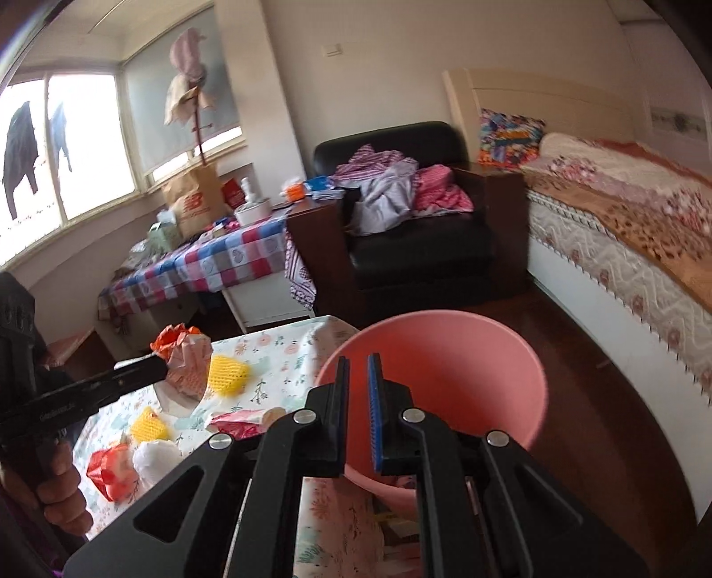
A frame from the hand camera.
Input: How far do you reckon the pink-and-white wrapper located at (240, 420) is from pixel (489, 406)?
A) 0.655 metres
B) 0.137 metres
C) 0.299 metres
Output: C
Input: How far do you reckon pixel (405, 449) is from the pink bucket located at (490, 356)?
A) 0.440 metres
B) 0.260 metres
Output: B
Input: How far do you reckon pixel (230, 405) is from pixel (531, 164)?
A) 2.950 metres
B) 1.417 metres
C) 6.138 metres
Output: B
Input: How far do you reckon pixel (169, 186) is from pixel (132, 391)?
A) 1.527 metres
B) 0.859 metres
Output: A
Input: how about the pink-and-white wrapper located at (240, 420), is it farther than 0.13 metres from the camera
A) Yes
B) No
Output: A
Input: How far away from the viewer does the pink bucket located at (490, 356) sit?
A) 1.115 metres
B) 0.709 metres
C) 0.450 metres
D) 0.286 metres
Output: D
